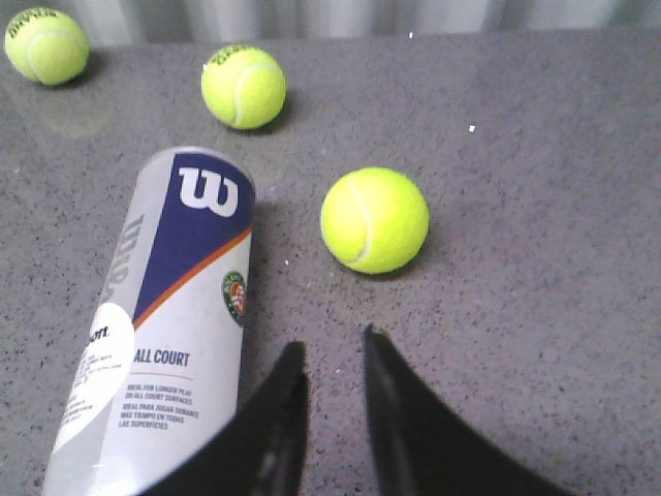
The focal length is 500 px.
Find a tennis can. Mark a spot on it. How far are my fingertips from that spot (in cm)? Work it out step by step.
Where the fingertips would meet: at (337, 374), depth: about 11.7 cm
Tennis can: at (164, 319), depth: about 21.9 cm
Ahead = object depth - fingertip depth = 21.9 - 11.7 = 10.2 cm
Right of the fingertips: about -7.4 cm
Down from the fingertips: about 0.4 cm
Total distance = sqrt(ahead^2 + right^2 + down^2) = sqrt(10.2^2 + (-7.4)^2 + 0.4^2) = 12.6 cm
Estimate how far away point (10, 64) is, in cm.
49.5
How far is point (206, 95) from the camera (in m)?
0.386
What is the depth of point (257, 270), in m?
0.322
